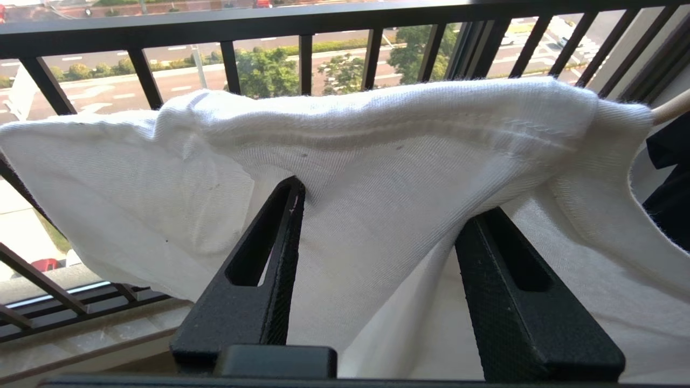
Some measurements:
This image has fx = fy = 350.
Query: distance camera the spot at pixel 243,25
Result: Roughly 0.392 m.
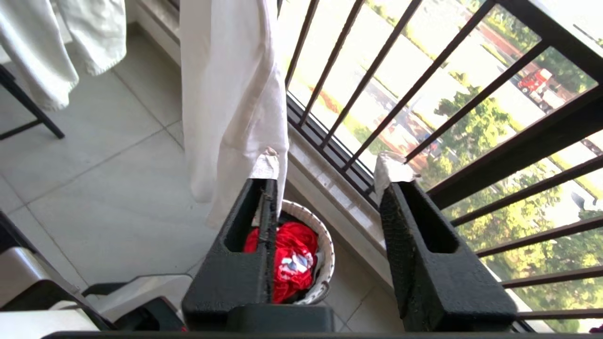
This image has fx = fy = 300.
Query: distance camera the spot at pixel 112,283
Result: Roughly 0.955 m.
